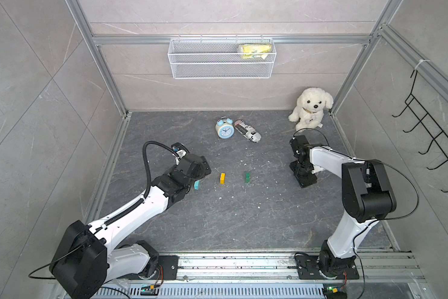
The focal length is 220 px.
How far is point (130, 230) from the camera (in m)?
0.49
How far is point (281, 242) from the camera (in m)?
0.81
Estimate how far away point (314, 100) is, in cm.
101.5
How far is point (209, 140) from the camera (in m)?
1.10
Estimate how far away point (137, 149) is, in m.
1.07
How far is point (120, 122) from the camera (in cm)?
125.8
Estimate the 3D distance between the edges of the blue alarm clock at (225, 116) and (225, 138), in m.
0.11
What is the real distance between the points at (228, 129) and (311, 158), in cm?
45.0
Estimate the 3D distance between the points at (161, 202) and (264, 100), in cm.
86.0
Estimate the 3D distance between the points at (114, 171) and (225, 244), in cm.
58.5
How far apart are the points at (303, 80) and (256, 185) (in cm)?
58.5
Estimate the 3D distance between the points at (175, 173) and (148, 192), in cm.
11.0
